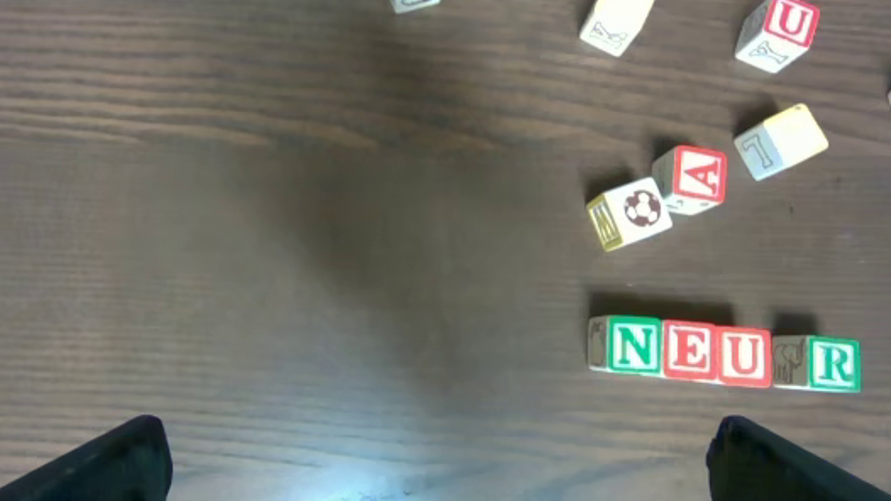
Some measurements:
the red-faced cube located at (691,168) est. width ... 3.7 cm.
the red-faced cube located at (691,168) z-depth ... 30.6 cm.
